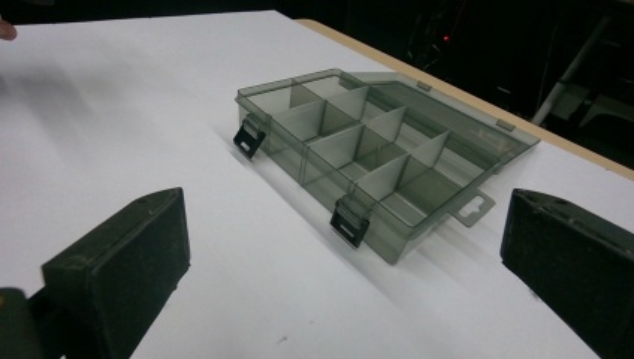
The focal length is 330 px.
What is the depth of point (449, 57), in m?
1.881
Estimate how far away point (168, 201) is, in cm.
8.1
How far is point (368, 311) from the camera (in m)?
0.193
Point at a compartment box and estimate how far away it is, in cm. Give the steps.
Position in the image: (386, 147)
Endpoints: (238, 92), (484, 211)
Size in the image = sqrt((484 - 238)^2 + (211 - 92)^2) = 273 px
Real size: about 21.9 cm
Distance = focal length * real size / size in the image = 330 * 21.9 / 273 = 26.5 cm
